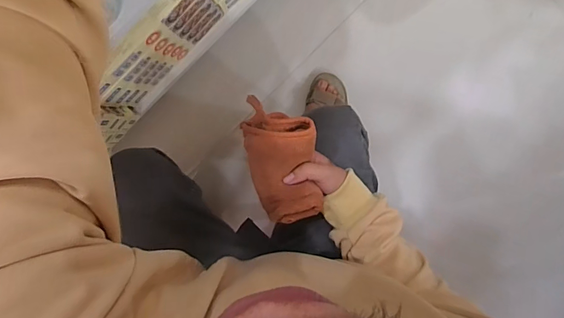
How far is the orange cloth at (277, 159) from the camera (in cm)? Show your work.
Endpoints: (252, 95), (277, 223)
True size ≈ 15.4 cm
Size in pixels = sqrt((277 - 252)^2 + (223 - 95)^2) = 130 px
Focal length ≈ 390 px
Depth = focal length * true size / size in pixels = 390 * 15.4 / 130 = 46.2 cm
